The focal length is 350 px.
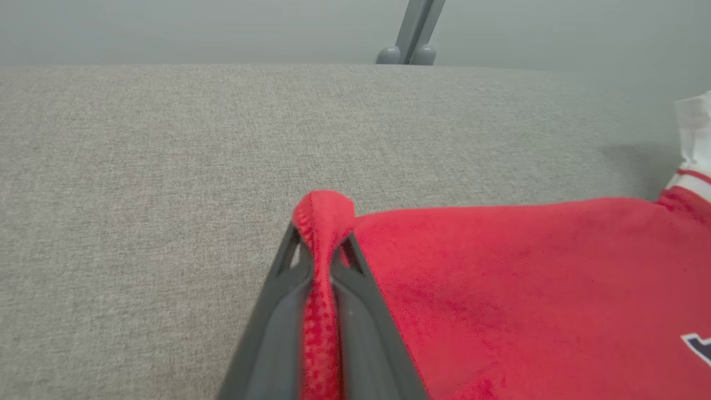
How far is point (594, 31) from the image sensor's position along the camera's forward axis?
2.295ft

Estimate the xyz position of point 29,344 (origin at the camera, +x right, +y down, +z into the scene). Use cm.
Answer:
(-11.8, 5.3, 11.2)

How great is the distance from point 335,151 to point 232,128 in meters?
0.066

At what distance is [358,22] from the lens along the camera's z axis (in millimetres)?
553

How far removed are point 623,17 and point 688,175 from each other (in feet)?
2.218

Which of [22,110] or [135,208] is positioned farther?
[22,110]

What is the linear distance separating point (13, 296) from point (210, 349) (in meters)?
0.082

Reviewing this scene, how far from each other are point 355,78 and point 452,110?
3.22 inches

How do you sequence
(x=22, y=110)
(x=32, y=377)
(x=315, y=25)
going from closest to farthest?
(x=32, y=377), (x=22, y=110), (x=315, y=25)

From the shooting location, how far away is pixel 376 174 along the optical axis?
203mm

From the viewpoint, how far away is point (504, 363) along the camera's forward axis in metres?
0.138

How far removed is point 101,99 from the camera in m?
0.207

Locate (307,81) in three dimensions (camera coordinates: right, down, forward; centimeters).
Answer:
(-3.7, -9.3, 26.3)

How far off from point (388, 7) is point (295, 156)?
1.510ft

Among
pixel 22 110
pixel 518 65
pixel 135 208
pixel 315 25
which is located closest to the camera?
pixel 135 208

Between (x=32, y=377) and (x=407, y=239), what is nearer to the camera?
(x=32, y=377)

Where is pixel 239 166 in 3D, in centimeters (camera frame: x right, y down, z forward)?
(-6.4, -1.9, 18.7)

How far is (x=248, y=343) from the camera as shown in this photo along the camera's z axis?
0.202 ft

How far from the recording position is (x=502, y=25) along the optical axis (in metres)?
0.639

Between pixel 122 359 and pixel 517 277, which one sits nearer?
pixel 122 359

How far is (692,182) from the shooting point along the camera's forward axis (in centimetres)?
21.1

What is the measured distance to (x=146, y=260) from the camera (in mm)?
141

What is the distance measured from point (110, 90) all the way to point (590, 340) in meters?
0.304
